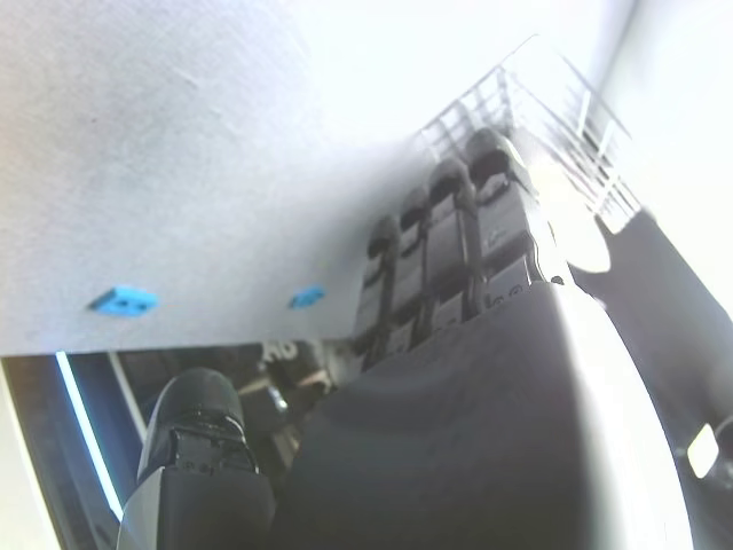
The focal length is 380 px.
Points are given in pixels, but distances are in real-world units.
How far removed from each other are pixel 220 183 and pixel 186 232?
0.05m

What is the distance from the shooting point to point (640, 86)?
1.344 feet

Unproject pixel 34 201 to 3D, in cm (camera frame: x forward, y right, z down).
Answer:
(19.9, -19.3, -4.9)

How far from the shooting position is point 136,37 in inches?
6.32

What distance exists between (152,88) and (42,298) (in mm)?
187

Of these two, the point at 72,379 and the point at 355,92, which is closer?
the point at 355,92

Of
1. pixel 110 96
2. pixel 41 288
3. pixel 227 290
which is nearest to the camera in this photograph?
pixel 110 96

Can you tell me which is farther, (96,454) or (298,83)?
(96,454)

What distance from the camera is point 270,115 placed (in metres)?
0.24

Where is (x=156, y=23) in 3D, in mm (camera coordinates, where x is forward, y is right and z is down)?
(160, -102, -117)

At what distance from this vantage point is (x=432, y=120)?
33.5 centimetres

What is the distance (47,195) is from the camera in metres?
0.20

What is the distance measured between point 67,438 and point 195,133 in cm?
48.6

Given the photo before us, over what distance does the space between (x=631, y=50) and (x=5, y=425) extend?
2.733 feet

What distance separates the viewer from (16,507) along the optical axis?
408mm

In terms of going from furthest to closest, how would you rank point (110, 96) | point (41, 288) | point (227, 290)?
point (227, 290)
point (41, 288)
point (110, 96)

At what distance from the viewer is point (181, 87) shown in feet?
0.63

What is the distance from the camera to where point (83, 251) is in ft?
0.82

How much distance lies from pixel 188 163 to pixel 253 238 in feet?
0.38

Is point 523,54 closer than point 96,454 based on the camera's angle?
Yes

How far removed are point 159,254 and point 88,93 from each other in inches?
5.80

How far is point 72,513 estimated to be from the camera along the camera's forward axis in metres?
0.43

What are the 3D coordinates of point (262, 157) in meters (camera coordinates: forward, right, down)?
(0.266, -0.091, -0.095)
